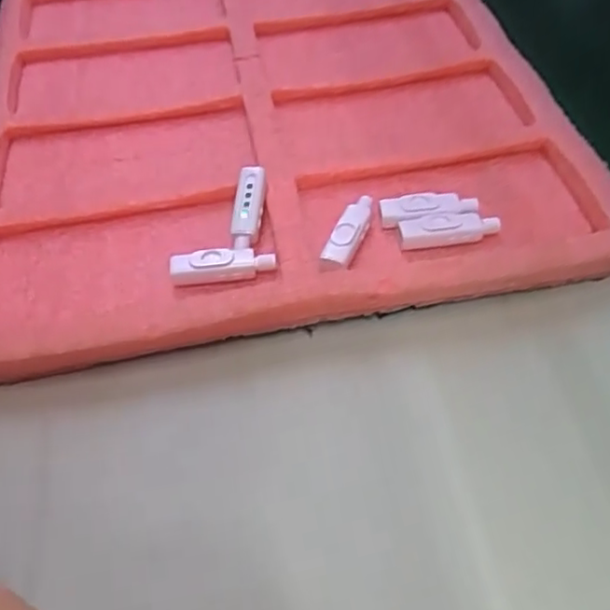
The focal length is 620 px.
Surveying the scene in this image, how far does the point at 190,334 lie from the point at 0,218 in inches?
5.89

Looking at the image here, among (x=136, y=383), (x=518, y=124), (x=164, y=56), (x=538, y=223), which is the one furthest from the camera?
(x=164, y=56)

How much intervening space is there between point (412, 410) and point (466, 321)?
0.205 ft

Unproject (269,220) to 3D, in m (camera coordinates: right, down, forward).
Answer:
(-0.021, -0.048, 0.355)

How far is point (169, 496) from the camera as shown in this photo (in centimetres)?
28.4

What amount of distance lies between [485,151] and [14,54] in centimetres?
35.5

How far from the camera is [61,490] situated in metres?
0.292

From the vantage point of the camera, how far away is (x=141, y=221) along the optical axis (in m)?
0.368

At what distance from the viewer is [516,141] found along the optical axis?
0.396 metres

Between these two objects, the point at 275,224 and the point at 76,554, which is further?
the point at 275,224

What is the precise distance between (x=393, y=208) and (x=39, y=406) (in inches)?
8.57

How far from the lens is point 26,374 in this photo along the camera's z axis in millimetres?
312

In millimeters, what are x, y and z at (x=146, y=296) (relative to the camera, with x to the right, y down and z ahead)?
(-84, -5, 326)

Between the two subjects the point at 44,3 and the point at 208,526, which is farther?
the point at 44,3

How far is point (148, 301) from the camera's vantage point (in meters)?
0.321

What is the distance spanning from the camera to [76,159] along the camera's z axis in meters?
0.410

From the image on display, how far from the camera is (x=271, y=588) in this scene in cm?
26.3

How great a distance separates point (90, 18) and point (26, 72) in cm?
10.5

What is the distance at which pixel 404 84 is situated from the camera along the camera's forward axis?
45.0cm

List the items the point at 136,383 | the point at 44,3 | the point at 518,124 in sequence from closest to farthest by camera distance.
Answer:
the point at 136,383, the point at 518,124, the point at 44,3

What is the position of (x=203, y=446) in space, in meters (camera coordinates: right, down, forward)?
(-0.048, 0.068, 0.295)

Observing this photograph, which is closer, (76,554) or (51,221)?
(76,554)

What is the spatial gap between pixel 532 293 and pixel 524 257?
1.10 inches
